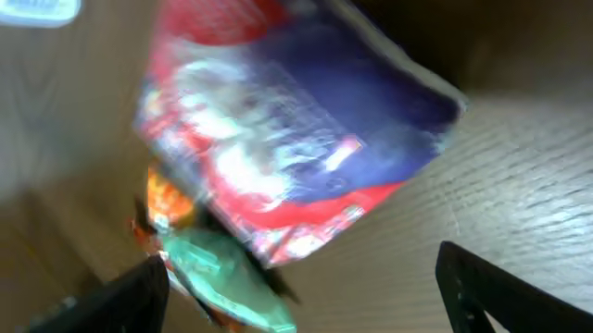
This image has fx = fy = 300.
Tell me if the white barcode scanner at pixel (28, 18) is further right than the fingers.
nope
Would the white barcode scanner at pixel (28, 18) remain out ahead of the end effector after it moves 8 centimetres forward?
yep
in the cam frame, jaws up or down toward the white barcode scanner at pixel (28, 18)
up
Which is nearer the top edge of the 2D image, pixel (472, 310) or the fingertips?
the fingertips
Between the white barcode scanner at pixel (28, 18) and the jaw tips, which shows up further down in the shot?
the jaw tips
